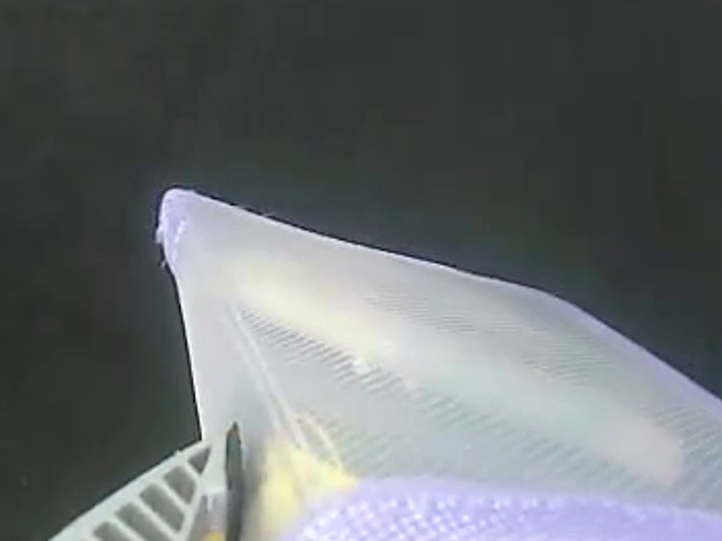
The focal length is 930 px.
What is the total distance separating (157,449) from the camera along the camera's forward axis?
0.278 m

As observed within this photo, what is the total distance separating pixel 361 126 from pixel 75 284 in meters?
0.106

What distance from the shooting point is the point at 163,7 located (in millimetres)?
304

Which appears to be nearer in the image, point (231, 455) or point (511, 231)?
point (231, 455)

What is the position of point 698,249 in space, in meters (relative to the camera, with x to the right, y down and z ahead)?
(0.118, -0.007, 0.334)

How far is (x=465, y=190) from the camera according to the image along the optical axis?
318 millimetres

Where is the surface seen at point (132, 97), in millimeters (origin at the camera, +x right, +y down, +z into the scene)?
(-72, -54, 297)

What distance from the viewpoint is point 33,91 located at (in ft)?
0.952

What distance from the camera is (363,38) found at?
0.319 meters

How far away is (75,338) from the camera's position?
0.280 metres

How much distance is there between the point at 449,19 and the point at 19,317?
173mm

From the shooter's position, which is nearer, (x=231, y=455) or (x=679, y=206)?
(x=231, y=455)

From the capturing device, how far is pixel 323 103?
31.1 cm

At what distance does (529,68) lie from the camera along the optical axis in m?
0.331

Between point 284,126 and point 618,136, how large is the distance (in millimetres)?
118

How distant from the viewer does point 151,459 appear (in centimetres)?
27.7

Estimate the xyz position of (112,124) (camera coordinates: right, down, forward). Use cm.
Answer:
(-7.8, -4.6, 29.4)

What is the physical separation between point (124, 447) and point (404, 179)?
12.4 cm

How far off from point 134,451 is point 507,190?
15.0 centimetres

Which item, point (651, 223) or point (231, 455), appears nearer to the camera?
point (231, 455)

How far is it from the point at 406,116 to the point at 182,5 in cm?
8.1
